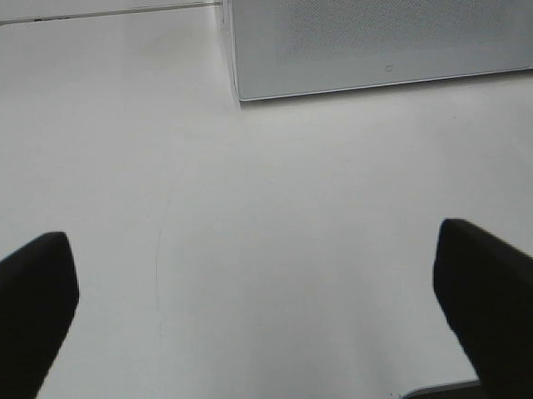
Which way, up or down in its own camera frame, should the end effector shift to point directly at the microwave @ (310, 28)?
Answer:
Up.
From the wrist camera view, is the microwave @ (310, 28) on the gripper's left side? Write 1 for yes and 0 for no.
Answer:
0
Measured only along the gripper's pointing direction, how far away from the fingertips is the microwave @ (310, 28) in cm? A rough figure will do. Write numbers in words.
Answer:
Thirty-nine centimetres.
